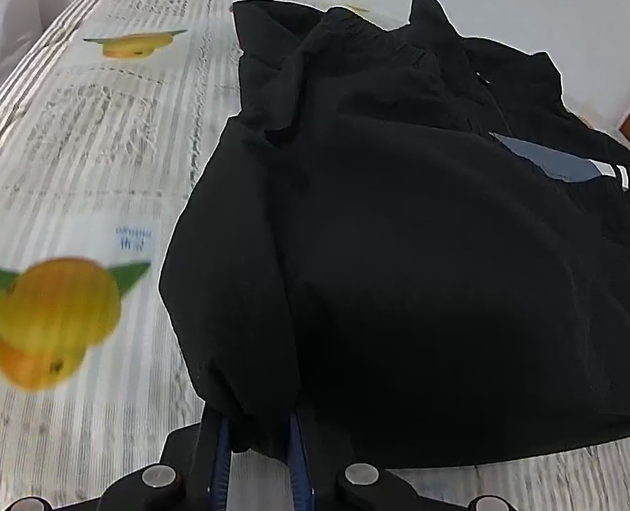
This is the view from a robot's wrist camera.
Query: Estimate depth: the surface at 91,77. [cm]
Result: 25 centimeters.
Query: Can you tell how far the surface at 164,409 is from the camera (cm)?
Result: 14 centimeters.
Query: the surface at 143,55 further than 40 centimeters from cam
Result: No.
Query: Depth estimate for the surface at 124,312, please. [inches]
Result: 6 inches.
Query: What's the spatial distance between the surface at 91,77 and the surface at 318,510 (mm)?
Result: 295 millimeters.
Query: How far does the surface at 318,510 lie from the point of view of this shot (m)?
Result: 0.07 meters.
